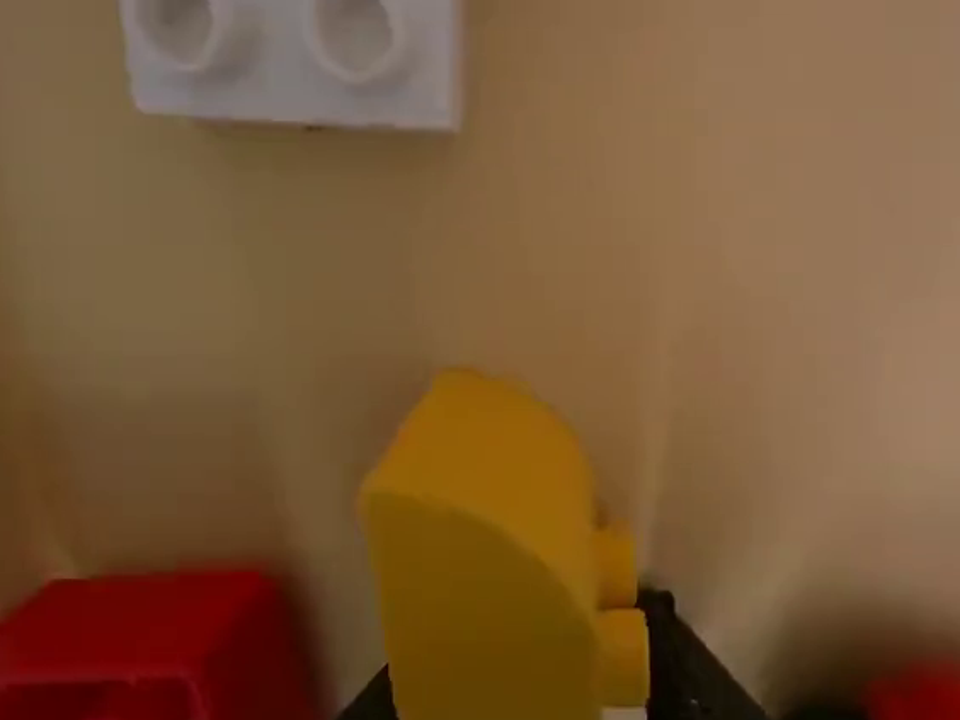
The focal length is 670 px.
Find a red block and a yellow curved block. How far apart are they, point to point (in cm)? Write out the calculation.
Red block: at (150, 697), depth ≈ 8.1 cm
Yellow curved block: at (475, 502), depth ≈ 6.1 cm
Gap across the image ≈ 5.0 cm
Depth gap = 8.1 − 6.1 = 2.0 cm
Total distance = √(gap across the image² + depth gap²) = √(5.0² + 2.0²) = 5.4 cm
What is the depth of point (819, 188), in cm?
7.4
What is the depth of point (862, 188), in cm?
7.4
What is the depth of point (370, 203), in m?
0.08
